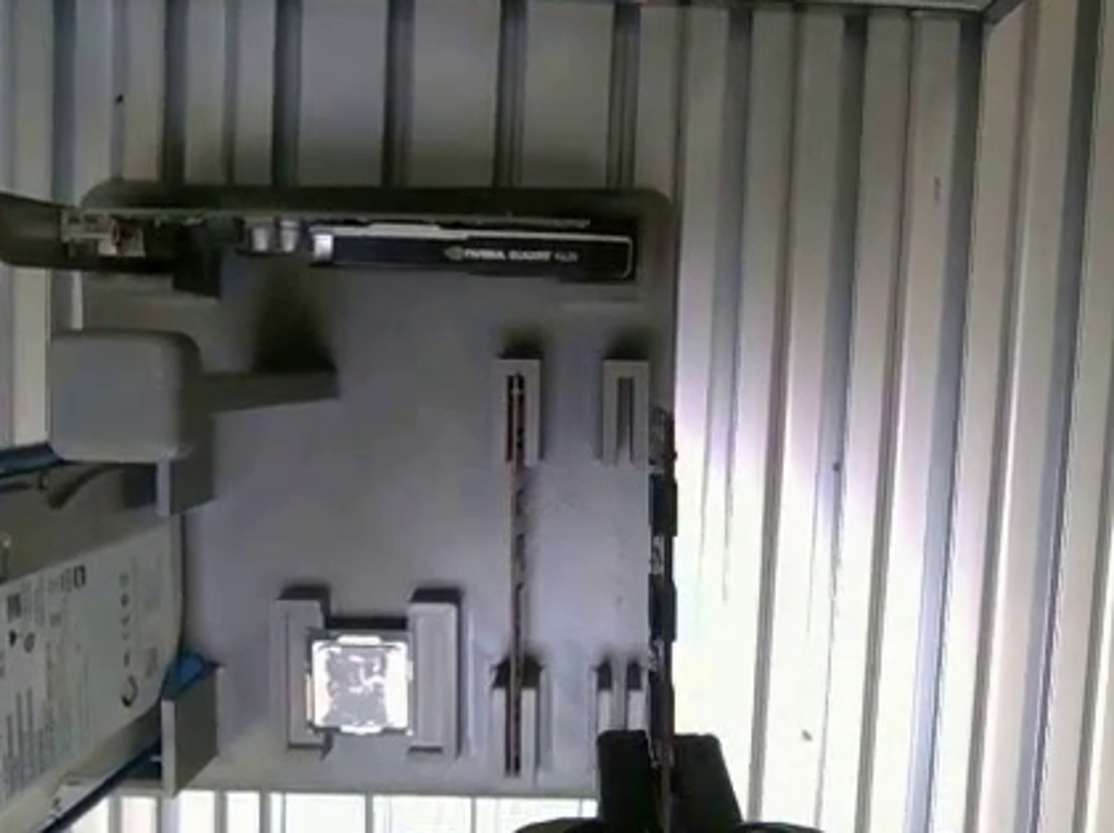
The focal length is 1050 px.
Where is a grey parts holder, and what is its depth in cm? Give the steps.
Position in the image: (406, 390)
Edge pixels: (298, 788), (310, 190)
Size in the image = √((310 - 298)² + (788 - 190)²) = 598 px
Real size ≈ 21.3 cm
Depth = focal length × real size / size in the image = 1050 × 21.3 / 598 = 37.4 cm
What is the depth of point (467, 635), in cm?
36.9
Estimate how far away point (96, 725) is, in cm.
30.9
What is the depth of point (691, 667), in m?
0.371
